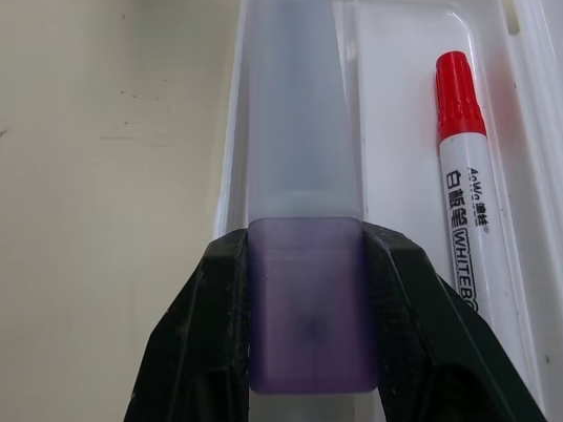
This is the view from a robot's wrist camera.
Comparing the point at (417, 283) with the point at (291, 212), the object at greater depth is the point at (291, 212).
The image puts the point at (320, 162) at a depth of 4 inches.
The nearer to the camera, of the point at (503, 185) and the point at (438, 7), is the point at (503, 185).
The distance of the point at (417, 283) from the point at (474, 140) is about 3 inches.
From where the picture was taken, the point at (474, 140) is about 5 inches away.
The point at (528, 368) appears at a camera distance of 5 inches.
